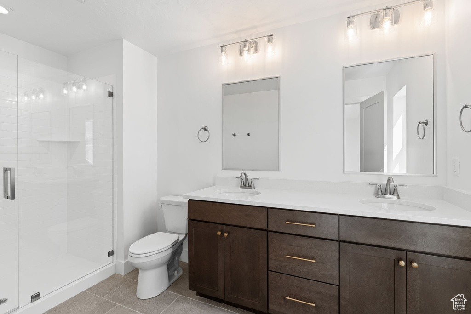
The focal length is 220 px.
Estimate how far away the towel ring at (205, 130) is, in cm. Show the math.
Edges: (203, 126), (203, 142)
Actual size ≈ 18.2 cm
Size in the image = 142 − 126 = 16 px
Depth = focal length × actual size / size in the image = 220 × 18.2 / 16 = 250.2 cm
